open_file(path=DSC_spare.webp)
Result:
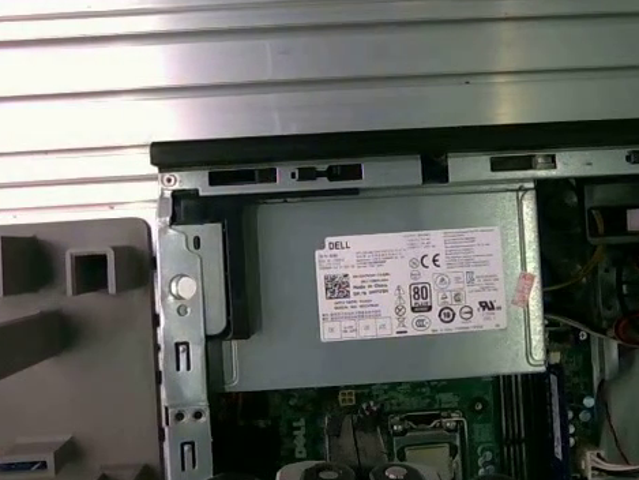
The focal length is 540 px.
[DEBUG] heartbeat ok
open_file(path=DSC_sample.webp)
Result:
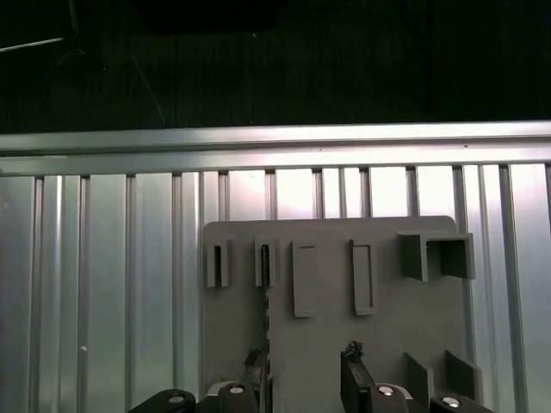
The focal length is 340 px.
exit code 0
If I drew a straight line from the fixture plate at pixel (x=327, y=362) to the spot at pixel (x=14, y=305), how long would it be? approximately 261 millimetres
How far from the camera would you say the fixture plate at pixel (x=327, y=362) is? approximately 273 millimetres
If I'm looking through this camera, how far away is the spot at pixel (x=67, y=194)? approximately 285 millimetres
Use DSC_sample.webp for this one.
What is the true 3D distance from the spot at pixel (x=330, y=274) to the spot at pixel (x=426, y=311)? approximately 84 millimetres
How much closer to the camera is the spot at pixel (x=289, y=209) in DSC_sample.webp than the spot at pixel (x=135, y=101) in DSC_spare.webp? 92 millimetres
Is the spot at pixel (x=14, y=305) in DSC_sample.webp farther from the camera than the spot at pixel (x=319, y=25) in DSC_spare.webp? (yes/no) no
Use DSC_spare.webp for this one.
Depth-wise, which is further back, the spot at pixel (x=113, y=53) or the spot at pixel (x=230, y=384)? the spot at pixel (x=113, y=53)
